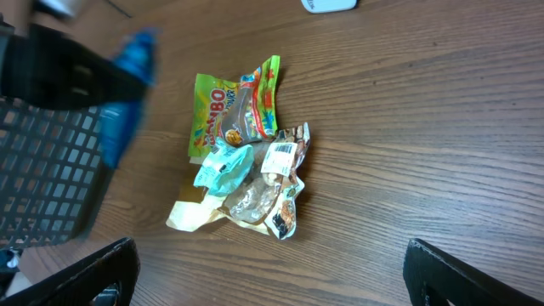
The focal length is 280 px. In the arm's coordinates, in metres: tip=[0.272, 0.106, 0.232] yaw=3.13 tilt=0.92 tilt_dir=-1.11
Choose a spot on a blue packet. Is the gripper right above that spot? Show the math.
Blue packet: at (121, 113)
Spot straight below the gripper: (387, 254)
Error right in the picture ≈ -0.208 m
Error up in the picture ≈ 0.134 m
Picture right, in the arm's axes = (cos(yaw), sin(yaw)) = (cos(3.13), sin(3.13)) = (-1.000, 0.012)
Picture up, in the arm's axes = (-sin(yaw), cos(yaw)) = (-0.012, -1.000)
Move = error right * picture right + error up * picture up = -0.208 * (-1.000, 0.012) + 0.134 * (-0.012, -1.000) = (0.206, -0.136) m
Target = tip + move = (0.272, 0.106) + (0.206, -0.136) = (0.478, -0.030) m
Distance to move = sqrt(0.206^2 + (-0.136)^2) = 0.247 m
Lined up (within 0.02 m)? 0.247 >= 0.02, so no
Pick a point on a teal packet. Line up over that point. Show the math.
Teal packet: at (227, 164)
Spot straight below the gripper: (387, 254)
Error right in the picture ≈ -0.157 m
Error up in the picture ≈ 0.102 m
Picture right, in the arm's axes = (cos(yaw), sin(yaw)) = (cos(3.13), sin(3.13)) = (-1.000, 0.012)
Picture up, in the arm's axes = (-sin(yaw), cos(yaw)) = (-0.012, -1.000)
Move = error right * picture right + error up * picture up = -0.157 * (-1.000, 0.012) + 0.102 * (-0.012, -1.000) = (0.156, -0.104) m
Target = tip + move = (0.272, 0.106) + (0.156, -0.104) = (0.428, 0.002) m
Distance to move = sqrt(0.156^2 + (-0.104)^2) = 0.187 m
Already lined up (within 0.02 m)? 0.187 >= 0.02, so no
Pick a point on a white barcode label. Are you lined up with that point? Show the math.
White barcode label: at (280, 154)
Spot straight below the gripper: (387, 254)
Error right in the picture ≈ -0.111 m
Error up in the picture ≈ 0.124 m
Picture right, in the arm's axes = (cos(yaw), sin(yaw)) = (cos(3.13), sin(3.13)) = (-1.000, 0.012)
Picture up, in the arm's axes = (-sin(yaw), cos(yaw)) = (-0.012, -1.000)
Move = error right * picture right + error up * picture up = -0.111 * (-1.000, 0.012) + 0.124 * (-0.012, -1.000) = (0.110, -0.125) m
Target = tip + move = (0.272, 0.106) + (0.110, -0.125) = (0.382, -0.019) m
Distance to move = sqrt(0.110^2 + (-0.125)^2) = 0.167 m
Lined up (within 0.02 m)? 0.167 >= 0.02, so no
